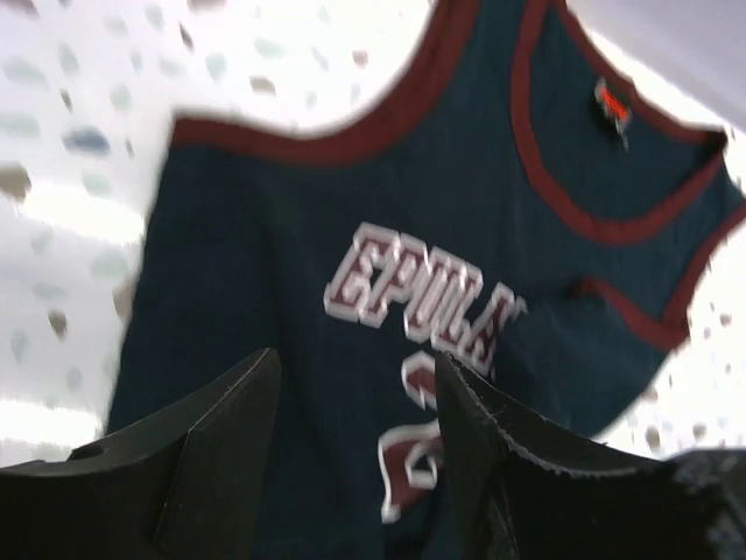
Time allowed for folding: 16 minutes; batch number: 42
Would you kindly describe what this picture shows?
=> A dark sleeveless jersey with dark red trim and white-outlined lettering lies loosely spread on a white speckled surface, with two black gripper fingers in front of it.
Can you tell me the distance from the gripper's fingers to the small red tag near (614, 103)?
=> 33.3 centimeters
Is the jersey near (291, 233) still farther away than 21 centimeters along the line the tool tip is pointing?
=> Nope
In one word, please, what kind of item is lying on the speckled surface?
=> Jersey
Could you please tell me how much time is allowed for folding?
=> 16 minutes
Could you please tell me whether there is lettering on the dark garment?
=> Yes, there is.
